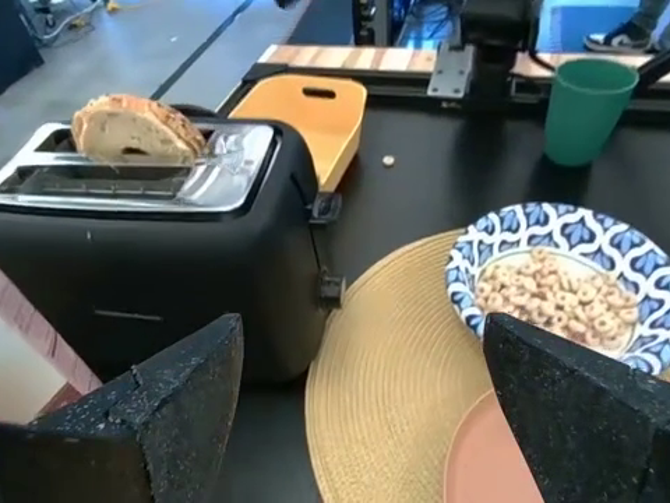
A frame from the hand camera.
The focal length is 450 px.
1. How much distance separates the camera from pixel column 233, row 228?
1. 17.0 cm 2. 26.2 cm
2. 26.2 cm
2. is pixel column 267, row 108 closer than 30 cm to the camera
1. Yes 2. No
2. No
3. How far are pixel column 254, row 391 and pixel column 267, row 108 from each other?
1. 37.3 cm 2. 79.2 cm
1. 37.3 cm
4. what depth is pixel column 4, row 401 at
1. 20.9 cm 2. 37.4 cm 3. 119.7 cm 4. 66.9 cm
1. 20.9 cm
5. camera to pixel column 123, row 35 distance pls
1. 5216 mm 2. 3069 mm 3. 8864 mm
2. 3069 mm
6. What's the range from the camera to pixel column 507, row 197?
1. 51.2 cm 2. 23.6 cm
1. 51.2 cm
